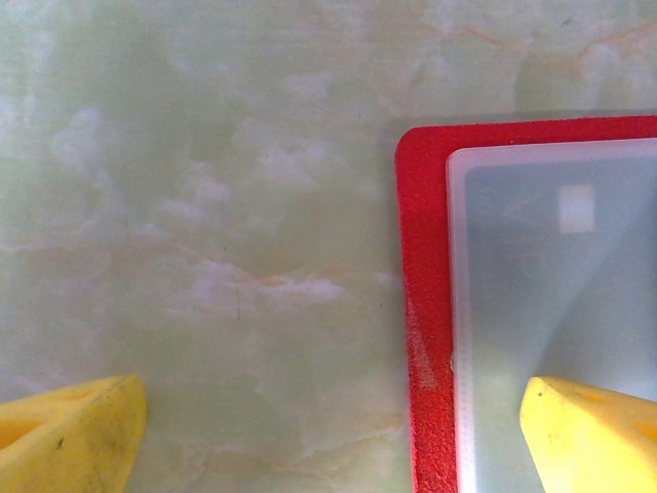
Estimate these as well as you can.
Q: Work out which of the spot at pixel (x=611, y=434) and the spot at pixel (x=414, y=302) is closer to the camera.
A: spot at pixel (x=611, y=434)
Q: In terms of distance to the camera, which is greater: the spot at pixel (x=285, y=442) or the spot at pixel (x=596, y=459)?
A: spot at pixel (x=285, y=442)
Q: Length of the straight line joining the spot at pixel (x=596, y=459) and the spot at pixel (x=414, y=302) (centimeters)?
A: 4.5
